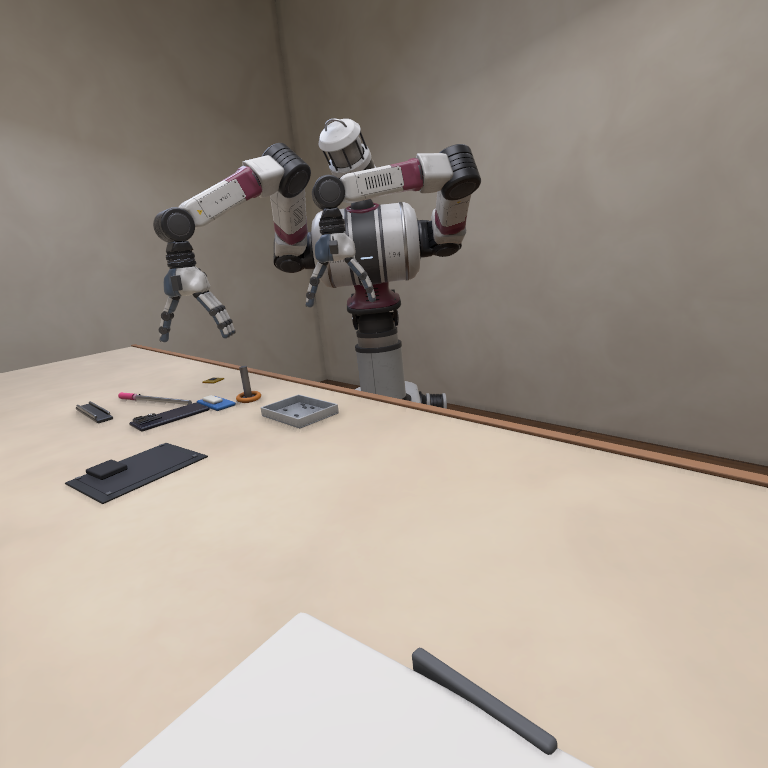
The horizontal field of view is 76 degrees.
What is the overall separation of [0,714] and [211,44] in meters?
3.932

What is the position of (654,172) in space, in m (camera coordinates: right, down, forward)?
(1.194, -0.934, 2.146)

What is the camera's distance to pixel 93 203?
114.38 inches

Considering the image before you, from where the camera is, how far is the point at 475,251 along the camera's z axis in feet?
9.512

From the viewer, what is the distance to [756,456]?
7.084 feet

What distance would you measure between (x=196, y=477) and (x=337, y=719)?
56.0 cm

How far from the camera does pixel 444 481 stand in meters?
0.681

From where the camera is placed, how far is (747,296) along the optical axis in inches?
79.89

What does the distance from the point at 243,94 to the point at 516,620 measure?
3.950m

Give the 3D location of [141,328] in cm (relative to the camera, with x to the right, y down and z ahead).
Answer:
(-158.8, -36.3, 318.5)

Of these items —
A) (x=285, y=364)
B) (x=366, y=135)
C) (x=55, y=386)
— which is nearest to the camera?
(x=55, y=386)

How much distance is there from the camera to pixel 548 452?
2.411 ft

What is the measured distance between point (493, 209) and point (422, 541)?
2.547 metres

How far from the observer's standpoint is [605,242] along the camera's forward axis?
7.770 feet

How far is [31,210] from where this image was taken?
2.702 metres

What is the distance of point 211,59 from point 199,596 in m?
3.800

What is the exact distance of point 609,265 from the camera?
2.383m

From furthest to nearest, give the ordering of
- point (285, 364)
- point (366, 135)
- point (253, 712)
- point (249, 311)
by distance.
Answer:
point (285, 364)
point (249, 311)
point (366, 135)
point (253, 712)

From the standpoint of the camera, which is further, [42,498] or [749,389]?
[749,389]

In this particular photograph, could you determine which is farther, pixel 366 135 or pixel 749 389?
pixel 366 135

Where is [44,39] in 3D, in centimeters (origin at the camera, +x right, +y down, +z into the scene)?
(-184.8, -187.5, 264.6)

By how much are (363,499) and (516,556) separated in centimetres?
22.3
